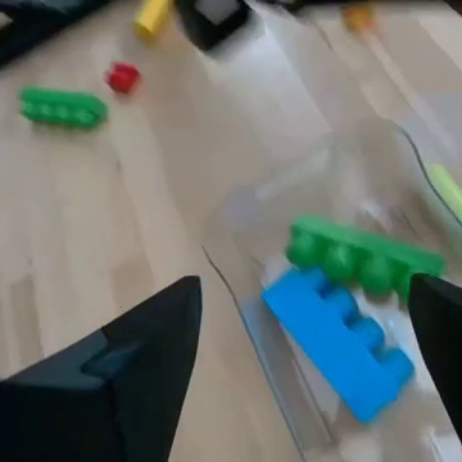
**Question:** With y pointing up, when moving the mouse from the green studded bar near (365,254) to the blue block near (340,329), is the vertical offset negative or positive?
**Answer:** negative

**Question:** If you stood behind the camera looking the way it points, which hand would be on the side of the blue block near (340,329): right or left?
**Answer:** right

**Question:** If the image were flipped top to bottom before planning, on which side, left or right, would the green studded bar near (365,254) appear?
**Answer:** right

